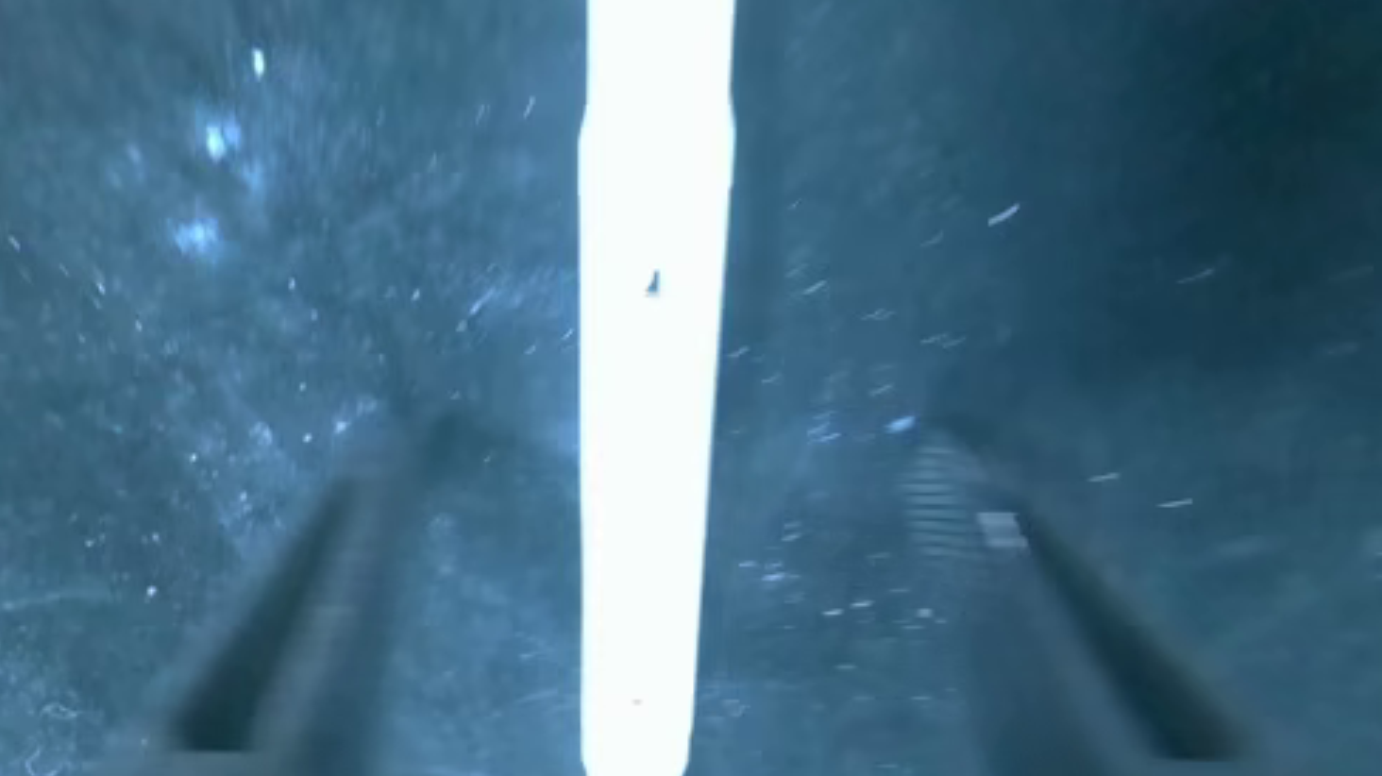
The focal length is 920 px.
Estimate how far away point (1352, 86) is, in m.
0.098
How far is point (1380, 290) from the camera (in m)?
0.108
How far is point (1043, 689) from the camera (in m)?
0.092
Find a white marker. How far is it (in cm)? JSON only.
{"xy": [655, 137], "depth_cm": 10.3}
